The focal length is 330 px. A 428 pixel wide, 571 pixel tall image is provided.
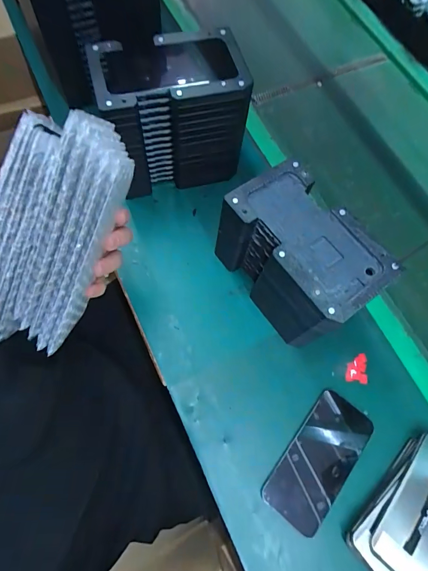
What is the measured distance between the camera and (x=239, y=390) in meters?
0.443

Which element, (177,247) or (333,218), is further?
(177,247)

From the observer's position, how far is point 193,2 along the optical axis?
30.85 inches

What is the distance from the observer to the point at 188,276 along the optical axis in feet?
1.629

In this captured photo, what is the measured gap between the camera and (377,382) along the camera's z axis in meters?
0.461

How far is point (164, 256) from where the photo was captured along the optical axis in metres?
0.509

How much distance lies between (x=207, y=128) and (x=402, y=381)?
0.441 m

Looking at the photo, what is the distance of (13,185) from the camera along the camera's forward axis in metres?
0.264

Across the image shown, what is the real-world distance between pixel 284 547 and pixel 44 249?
0.416m

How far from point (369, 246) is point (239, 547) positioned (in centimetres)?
37.0

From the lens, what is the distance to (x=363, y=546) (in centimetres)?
37.0

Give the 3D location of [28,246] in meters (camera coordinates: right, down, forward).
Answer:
(-0.153, -0.032, 0.273)

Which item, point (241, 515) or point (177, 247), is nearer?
point (241, 515)

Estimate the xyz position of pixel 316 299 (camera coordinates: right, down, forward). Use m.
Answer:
(0.106, 0.015, 0.344)

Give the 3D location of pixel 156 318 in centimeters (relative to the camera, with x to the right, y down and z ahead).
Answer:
(-8.1, 4.7, 46.5)

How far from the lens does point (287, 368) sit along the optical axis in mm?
453

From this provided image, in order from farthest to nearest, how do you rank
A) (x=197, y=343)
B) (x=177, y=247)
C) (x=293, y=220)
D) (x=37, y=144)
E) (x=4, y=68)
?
(x=4, y=68), (x=177, y=247), (x=197, y=343), (x=293, y=220), (x=37, y=144)

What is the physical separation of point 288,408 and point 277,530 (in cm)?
13.6

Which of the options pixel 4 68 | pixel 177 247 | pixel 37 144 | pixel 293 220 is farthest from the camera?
pixel 4 68

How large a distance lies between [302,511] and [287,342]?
19.9 cm

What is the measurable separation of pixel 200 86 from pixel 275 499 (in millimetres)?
489

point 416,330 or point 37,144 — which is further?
point 416,330

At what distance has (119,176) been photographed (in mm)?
260
